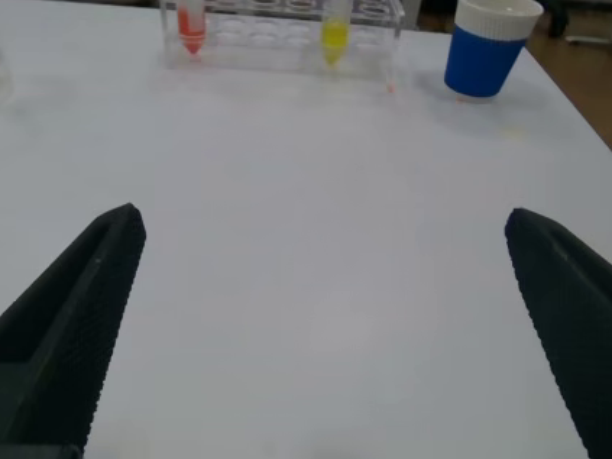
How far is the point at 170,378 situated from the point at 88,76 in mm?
361

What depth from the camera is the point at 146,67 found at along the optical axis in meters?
0.496

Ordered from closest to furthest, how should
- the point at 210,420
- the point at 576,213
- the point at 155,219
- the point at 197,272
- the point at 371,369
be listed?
the point at 210,420, the point at 371,369, the point at 197,272, the point at 155,219, the point at 576,213

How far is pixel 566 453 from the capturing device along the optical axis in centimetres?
23.3

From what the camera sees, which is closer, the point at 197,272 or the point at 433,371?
the point at 433,371

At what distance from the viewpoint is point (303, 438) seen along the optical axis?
0.225m

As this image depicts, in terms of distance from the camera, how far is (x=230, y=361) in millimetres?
251

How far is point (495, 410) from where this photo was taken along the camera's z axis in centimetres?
24.6

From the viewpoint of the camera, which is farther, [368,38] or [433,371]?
[368,38]

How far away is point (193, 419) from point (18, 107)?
1.134ft

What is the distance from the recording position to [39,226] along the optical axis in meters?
0.310

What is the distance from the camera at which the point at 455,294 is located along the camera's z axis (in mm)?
301

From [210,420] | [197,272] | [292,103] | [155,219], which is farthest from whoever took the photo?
[292,103]

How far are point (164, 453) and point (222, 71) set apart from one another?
397 millimetres

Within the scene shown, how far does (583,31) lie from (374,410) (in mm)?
3479

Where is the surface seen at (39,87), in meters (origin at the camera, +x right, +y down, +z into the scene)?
(-0.257, -0.137, 0.446)

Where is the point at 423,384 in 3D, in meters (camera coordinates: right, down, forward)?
(0.063, 0.084, 0.253)

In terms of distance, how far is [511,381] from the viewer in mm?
259

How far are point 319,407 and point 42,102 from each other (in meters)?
0.378

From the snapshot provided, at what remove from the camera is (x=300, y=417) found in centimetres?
23.2

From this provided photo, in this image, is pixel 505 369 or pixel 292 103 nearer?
pixel 505 369

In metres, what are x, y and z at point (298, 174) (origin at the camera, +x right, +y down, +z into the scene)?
(-0.006, -0.044, 0.380)

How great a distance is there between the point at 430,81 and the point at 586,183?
0.199 m
